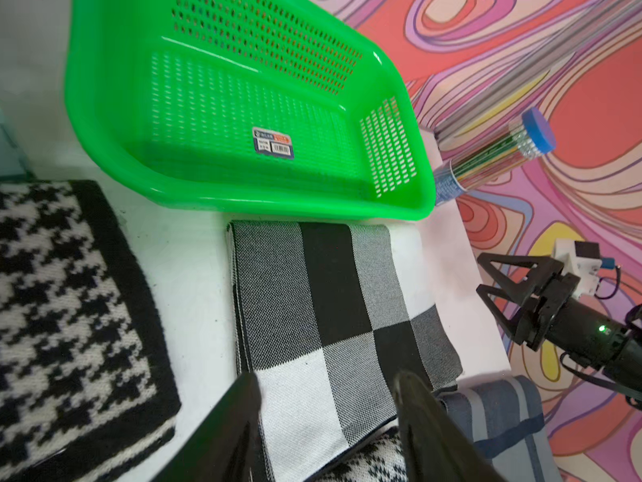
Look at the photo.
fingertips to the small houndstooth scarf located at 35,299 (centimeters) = 18.7
